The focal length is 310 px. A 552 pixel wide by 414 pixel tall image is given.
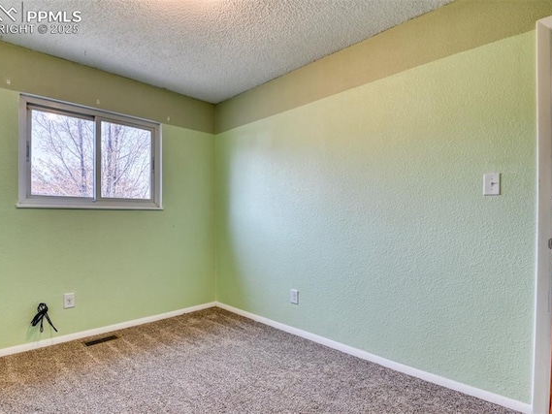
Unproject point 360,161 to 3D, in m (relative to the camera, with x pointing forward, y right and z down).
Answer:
(2.35, 0.63, -0.34)

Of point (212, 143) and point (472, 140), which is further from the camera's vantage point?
point (212, 143)

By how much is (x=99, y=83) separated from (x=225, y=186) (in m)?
1.52

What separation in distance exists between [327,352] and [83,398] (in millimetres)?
1615

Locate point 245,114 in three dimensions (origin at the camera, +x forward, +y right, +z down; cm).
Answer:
(326, -32, -96)

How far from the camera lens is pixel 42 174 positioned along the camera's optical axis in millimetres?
2452

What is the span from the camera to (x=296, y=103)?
2.78 metres

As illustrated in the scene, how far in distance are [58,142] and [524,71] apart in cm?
324

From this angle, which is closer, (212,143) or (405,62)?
(405,62)

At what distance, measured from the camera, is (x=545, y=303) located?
161 cm

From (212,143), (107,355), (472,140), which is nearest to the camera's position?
(472,140)

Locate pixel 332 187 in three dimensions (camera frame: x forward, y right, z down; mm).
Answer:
(2510, 450, -156)

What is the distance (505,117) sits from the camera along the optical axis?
1735 millimetres

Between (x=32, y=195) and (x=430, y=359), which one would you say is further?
(x=32, y=195)

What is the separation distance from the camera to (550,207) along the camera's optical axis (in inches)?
63.5

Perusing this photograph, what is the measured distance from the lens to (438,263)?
1969 mm

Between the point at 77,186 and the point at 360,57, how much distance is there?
2534 millimetres

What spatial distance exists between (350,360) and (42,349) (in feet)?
7.69

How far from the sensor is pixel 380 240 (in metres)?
2.23

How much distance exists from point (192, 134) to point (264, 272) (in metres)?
1.69

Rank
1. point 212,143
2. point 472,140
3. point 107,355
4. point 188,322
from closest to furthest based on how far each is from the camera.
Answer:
point 472,140
point 107,355
point 188,322
point 212,143

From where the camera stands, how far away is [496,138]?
1.77m

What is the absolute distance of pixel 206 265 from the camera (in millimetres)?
3534
